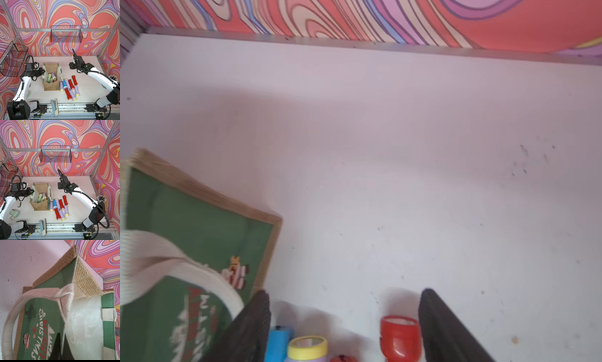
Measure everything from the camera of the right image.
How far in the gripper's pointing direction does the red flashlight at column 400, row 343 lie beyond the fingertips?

About 9.1 cm, forward only.

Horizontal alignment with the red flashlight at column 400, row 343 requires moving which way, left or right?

Pretty sure it's right.

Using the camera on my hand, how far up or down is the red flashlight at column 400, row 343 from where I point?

Should be 18.7 cm down.

